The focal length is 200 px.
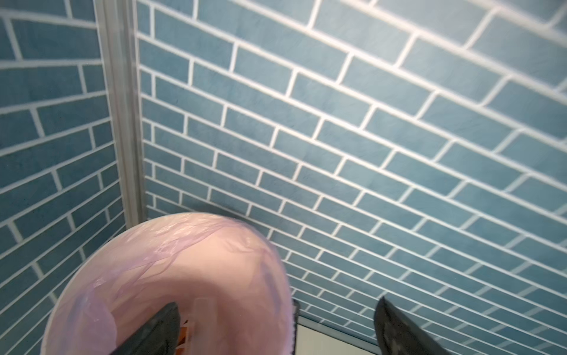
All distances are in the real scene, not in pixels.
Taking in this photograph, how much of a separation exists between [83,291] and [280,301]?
0.789 ft

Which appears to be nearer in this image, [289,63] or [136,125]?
[289,63]

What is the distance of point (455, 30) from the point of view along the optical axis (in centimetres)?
23.7

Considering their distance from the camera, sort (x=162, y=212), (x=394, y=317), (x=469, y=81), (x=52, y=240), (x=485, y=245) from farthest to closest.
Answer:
(x=162, y=212), (x=485, y=245), (x=52, y=240), (x=469, y=81), (x=394, y=317)

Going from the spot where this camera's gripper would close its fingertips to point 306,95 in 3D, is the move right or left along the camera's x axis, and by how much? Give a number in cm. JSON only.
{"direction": "right", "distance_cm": 4.7}

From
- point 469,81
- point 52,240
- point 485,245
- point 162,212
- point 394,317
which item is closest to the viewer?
point 394,317

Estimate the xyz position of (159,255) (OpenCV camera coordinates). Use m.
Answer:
(-0.199, 0.098, 0.341)

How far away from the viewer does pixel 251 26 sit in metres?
0.273

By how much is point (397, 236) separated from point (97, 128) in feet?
1.893

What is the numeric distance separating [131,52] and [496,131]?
1.802 ft

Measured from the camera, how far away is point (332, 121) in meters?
0.315

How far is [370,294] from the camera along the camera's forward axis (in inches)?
19.86

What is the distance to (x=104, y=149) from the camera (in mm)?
356

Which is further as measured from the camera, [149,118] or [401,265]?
[401,265]

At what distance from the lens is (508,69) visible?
0.804 feet

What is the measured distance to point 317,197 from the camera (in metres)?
0.392

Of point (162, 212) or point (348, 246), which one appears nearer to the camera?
point (348, 246)

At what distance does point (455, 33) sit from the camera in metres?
0.239

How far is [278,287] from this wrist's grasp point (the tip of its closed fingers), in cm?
22.9

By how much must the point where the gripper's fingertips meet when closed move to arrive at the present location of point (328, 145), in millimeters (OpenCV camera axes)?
(90, -127, 242)

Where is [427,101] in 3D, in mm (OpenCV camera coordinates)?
(212, -121, 278)

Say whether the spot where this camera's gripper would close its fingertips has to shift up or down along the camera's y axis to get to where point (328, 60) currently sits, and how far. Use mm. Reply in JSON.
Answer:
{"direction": "up", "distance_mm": 225}

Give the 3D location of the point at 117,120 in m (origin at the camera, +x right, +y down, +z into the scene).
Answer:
(-0.276, -0.120, 0.346)

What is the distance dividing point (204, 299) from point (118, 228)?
251 millimetres

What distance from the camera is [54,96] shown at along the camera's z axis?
25.7 cm

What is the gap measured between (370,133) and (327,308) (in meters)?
0.474

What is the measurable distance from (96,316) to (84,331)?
2.2 cm
